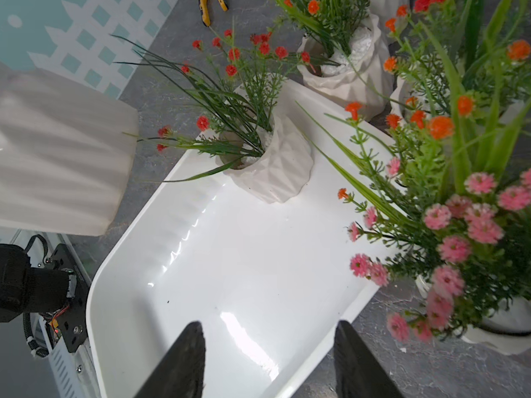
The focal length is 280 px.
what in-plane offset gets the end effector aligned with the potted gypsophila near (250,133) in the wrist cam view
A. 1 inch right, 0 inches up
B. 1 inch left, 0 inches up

B. 1 inch left, 0 inches up

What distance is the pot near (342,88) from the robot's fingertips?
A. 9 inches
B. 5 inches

A. 9 inches

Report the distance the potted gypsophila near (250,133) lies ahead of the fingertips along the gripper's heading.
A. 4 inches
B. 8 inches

B. 8 inches

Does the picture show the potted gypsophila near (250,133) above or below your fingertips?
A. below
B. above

B. above

